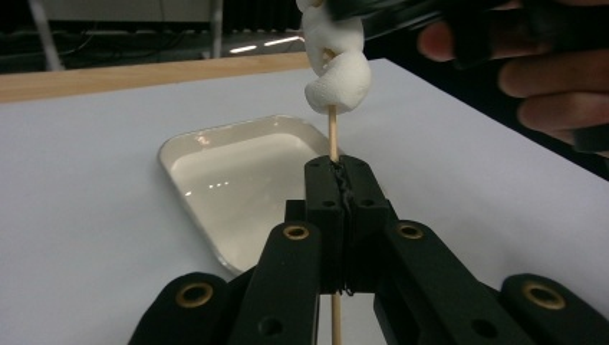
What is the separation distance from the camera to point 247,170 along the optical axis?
0.27m

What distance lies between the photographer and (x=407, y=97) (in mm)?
475

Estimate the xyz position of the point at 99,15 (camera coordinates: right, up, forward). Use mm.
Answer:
(-911, 702, 1374)

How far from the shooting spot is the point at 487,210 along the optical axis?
1.006 ft

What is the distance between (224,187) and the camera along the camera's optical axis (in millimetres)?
252

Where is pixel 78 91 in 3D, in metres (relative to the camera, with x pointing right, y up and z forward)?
(-0.252, 0.091, 0.344)

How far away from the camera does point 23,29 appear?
1461mm

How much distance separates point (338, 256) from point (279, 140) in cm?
24.6

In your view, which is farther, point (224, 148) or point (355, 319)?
point (224, 148)

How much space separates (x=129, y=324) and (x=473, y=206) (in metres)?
0.30

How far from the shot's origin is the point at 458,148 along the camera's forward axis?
0.39 meters

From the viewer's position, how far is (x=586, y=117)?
5.38 inches

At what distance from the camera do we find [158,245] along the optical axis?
8.00 inches

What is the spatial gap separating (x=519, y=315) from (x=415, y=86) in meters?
0.51

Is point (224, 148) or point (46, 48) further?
point (46, 48)

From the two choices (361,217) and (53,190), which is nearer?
(361,217)

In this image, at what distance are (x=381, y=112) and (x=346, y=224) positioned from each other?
0.36 meters

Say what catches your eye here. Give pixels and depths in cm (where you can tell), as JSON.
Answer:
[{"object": "tray", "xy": [237, 178], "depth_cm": 26.2}, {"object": "wooden skewer", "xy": [332, 135]}]
